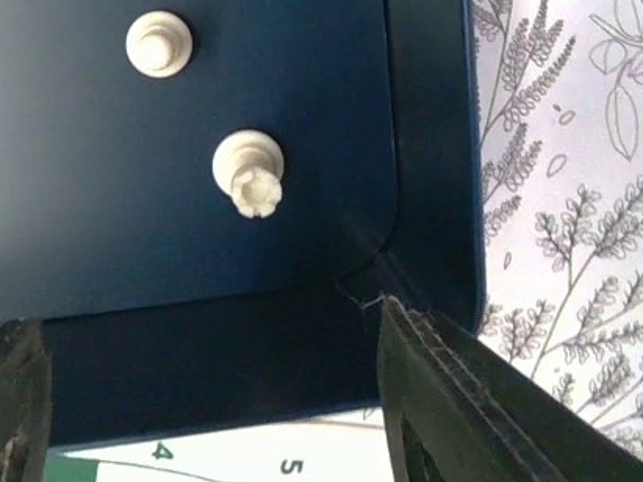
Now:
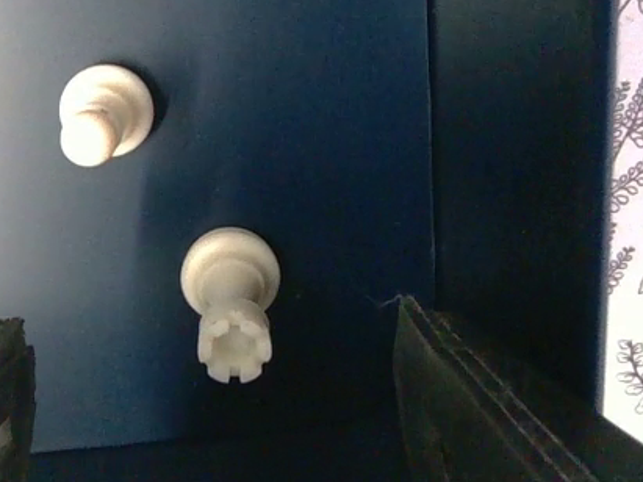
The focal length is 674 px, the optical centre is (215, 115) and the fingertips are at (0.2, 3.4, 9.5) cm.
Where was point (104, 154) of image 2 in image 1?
[165, 63]
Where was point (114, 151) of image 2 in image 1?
[171, 64]
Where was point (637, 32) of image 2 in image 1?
out of view
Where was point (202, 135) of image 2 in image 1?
[225, 63]
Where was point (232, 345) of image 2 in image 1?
[253, 200]
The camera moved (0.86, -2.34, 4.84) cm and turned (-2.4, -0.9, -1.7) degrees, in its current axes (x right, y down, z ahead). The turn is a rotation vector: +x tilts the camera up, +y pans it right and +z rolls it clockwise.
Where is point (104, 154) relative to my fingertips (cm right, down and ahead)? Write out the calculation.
Match in image 1: (165, 63)
Lens distortion: small
Without the rotation = (165, 63) rotated by (2.4, 0.9, 1.7) degrees = (177, 33)
Shift in y = 33 - 154 = -121 px
Pixels from centre = 33 - 115 = -82 px
Depth = (focal length · move down - pixels from centre · move ahead) / shift = (674 · (-2.34) - (-82) · 4.84) / (-121) = (-1577.16 - (-396.88)) / (-121) = -1180.28 / (-121) = 9.8 cm
Right of the camera = (x - centre x) · depth / focal length = (104 - 215) · 9.8 / 674 = -1.6 cm
Down from the camera = (y - centre y) · depth / focal length = (154 - 115) · 9.8 / 674 = 0.6 cm
From the fingertips = (right, down, depth) - fingertips = (-1.6, 0.6, 9.8) - (0.2, 3.4, 9.5) = (-1.8, -2.8, 0.3) cm
Would the fingertips close on that exact spot? no
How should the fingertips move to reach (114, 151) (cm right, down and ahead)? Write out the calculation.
Match in image 1: (171, 64)
Lens distortion: small
Without the rotation = (171, 64) rotated by (2.4, 0.9, 1.7) degrees = (183, 34)
Shift in y = 34 - 151 = -117 px
Pixels from centre = 34 - 115 = -81 px
Depth = (focal length · move down - pixels from centre · move ahead) / shift = (674 · (-2.34) - (-81) · 4.84) / (-117) = (-1577.16 - (-392.04)) / (-117) = -1185.12 / (-117) = 10.1 cm
Right of the camera = (x - centre x) · depth / focal length = (114 - 215) · 10.1 / 674 = -1.5 cm
Down from the camera = (y - centre y) · depth / focal length = (151 - 115) · 10.1 / 674 = 0.5 cm
From the fingertips = (right, down, depth) - fingertips = (-1.5, 0.5, 10.1) - (0.2, 3.4, 9.5) = (-1.7, -2.9, 0.6) cm
Would the fingertips close on that exact spot? no
